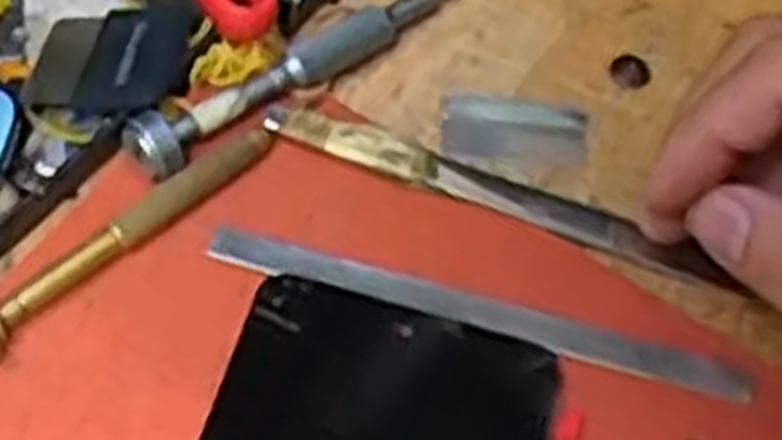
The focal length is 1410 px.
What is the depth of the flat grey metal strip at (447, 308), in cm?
33.6
